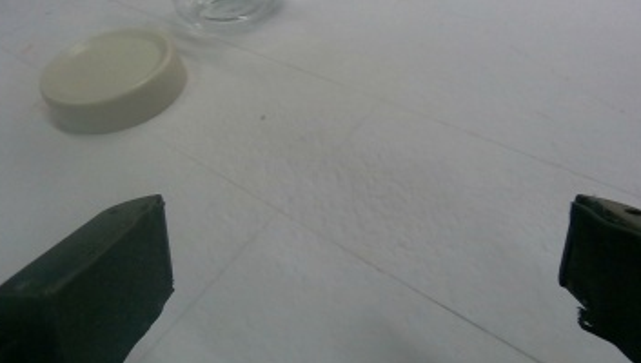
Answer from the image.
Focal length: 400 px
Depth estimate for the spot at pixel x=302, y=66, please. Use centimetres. 26.1
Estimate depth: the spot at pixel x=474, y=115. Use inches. 8.6
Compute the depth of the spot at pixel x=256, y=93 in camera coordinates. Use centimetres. 24.7
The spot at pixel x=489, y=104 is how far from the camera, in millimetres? 222
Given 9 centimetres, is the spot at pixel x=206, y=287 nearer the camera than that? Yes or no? no
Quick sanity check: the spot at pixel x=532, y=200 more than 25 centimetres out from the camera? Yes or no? no
